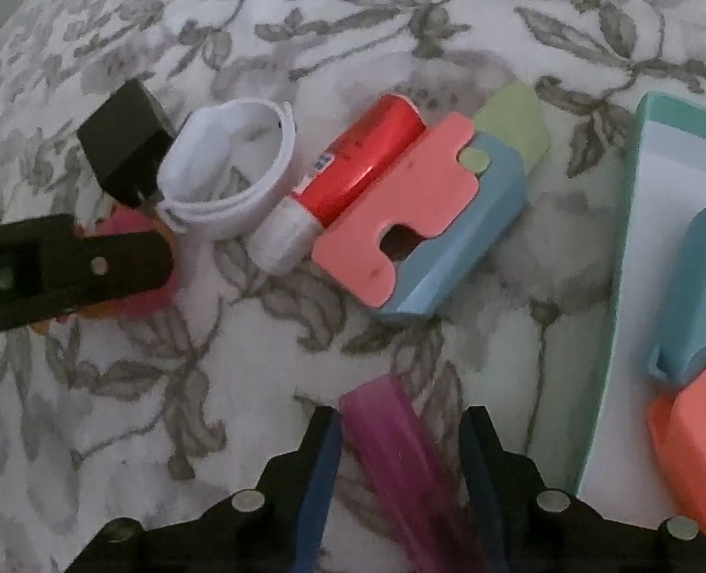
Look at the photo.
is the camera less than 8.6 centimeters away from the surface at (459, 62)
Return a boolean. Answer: false
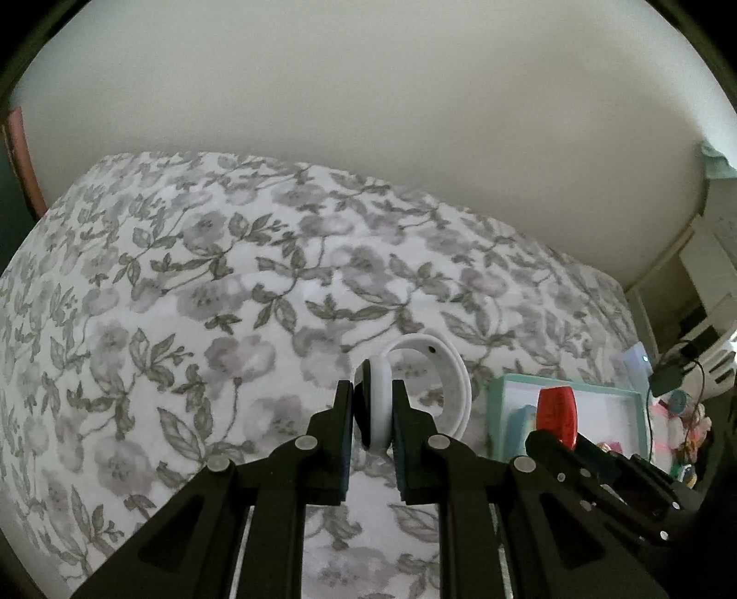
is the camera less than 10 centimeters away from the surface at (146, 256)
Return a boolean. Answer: false
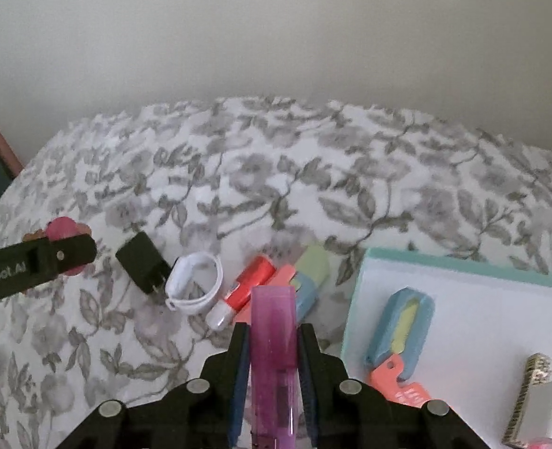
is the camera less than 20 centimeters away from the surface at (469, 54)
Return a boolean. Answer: false
